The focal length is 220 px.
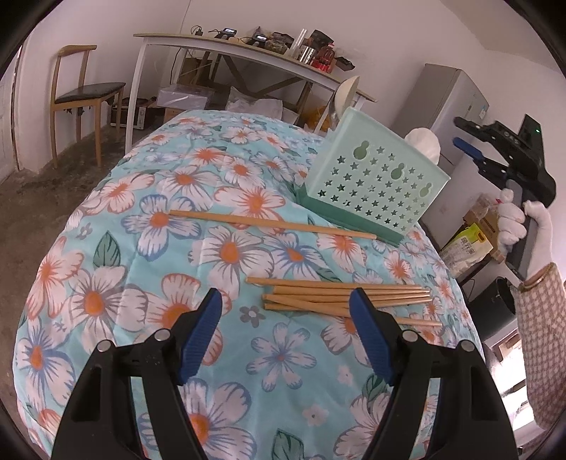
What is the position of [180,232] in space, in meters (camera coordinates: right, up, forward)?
(-0.080, 0.004, 0.157)

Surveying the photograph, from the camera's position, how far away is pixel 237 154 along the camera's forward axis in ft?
0.908

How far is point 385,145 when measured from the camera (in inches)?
8.27

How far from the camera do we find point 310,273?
0.187 metres

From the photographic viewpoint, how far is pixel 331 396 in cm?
11.6

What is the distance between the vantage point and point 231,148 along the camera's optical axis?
0.283 meters

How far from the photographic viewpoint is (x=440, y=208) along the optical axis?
1861 millimetres

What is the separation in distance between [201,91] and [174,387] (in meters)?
1.360

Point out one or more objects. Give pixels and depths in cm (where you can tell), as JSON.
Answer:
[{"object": "desk", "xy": [226, 46]}, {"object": "green holder", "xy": [375, 177], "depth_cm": 23.9}, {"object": "table", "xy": [106, 248], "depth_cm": 12.0}, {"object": "lone chopstick", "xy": [272, 224], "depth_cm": 20.3}]

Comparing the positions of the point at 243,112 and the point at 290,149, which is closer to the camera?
the point at 290,149

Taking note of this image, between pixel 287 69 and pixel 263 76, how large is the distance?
1110 mm

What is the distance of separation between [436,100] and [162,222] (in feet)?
7.342

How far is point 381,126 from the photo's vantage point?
19.5 centimetres

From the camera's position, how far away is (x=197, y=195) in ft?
0.620

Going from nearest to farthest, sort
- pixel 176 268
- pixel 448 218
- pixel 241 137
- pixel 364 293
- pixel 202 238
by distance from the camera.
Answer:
pixel 364 293 < pixel 176 268 < pixel 202 238 < pixel 241 137 < pixel 448 218

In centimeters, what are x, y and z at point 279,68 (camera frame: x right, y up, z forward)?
(-1.3, 73.7, 73.2)

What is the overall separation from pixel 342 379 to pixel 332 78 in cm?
97.4

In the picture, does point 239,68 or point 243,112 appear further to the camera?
point 239,68
